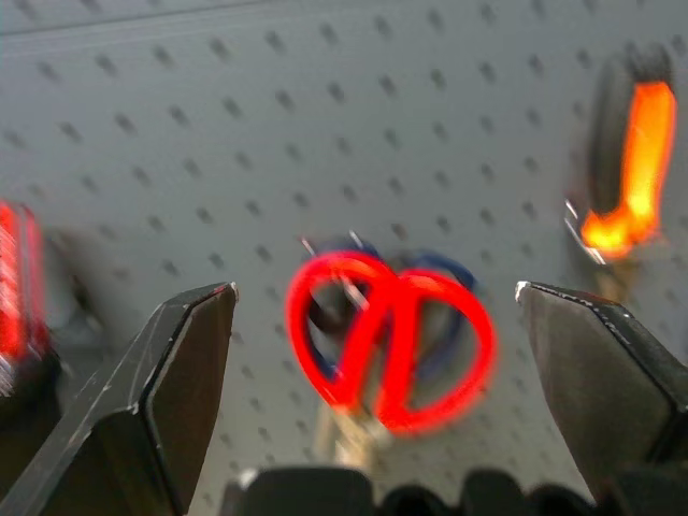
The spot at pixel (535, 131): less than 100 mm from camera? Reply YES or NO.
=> NO
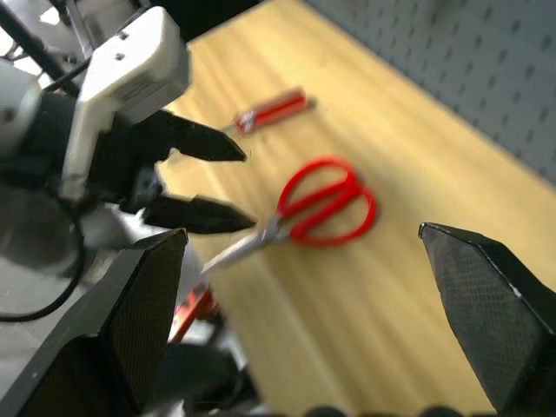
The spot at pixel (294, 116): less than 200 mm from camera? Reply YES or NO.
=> NO
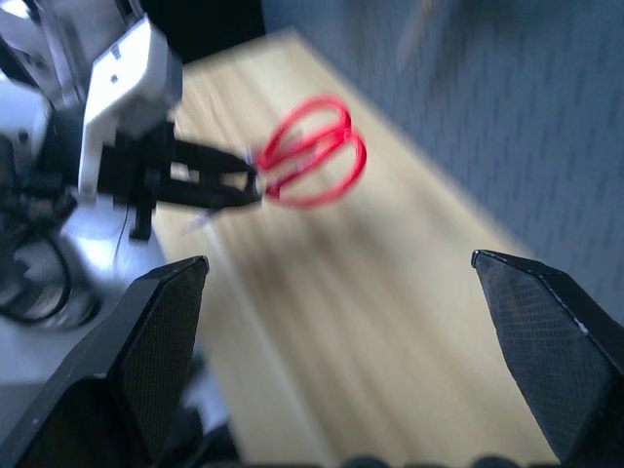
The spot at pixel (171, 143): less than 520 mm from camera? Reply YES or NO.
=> YES
